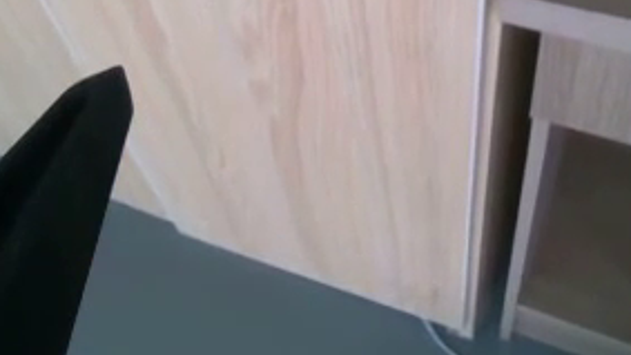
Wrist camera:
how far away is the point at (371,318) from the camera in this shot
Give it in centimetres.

109.7

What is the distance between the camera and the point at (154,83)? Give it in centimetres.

75.2

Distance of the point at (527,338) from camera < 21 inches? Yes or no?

No.

